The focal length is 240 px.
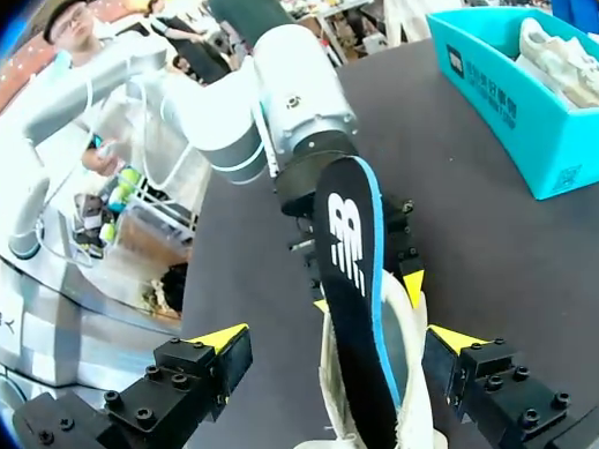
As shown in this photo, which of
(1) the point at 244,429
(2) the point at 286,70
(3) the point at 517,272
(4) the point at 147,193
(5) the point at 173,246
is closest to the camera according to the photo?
(3) the point at 517,272

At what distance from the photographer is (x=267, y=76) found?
0.812 ft

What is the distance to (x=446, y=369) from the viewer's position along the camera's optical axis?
7.0 centimetres

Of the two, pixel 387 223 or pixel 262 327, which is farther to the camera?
pixel 262 327

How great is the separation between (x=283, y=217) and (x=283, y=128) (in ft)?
0.634

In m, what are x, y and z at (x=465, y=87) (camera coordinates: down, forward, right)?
(-0.243, 0.292, 0.266)

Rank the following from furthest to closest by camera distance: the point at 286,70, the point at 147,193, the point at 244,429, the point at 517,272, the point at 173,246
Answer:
1. the point at 173,246
2. the point at 147,193
3. the point at 244,429
4. the point at 286,70
5. the point at 517,272

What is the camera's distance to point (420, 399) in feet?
0.387

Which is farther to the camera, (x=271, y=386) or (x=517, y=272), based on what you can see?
(x=271, y=386)

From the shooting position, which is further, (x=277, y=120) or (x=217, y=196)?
(x=217, y=196)

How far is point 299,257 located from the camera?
349 millimetres

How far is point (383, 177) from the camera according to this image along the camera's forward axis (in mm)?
333

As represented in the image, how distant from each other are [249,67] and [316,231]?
9.56 inches

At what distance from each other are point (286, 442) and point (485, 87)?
1.827ft

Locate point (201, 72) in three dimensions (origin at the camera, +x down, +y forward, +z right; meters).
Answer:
(-1.607, 2.067, -1.103)

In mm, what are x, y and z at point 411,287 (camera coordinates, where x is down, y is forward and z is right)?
(57, 198, 100)

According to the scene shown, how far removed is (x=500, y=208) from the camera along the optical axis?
0.707ft

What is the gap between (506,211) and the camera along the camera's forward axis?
20.9 cm

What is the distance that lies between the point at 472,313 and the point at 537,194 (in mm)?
169

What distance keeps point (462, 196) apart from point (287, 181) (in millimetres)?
219

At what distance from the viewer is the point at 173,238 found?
2.028 meters

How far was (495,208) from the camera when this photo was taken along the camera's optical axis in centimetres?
21.9

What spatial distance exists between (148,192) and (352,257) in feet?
6.681
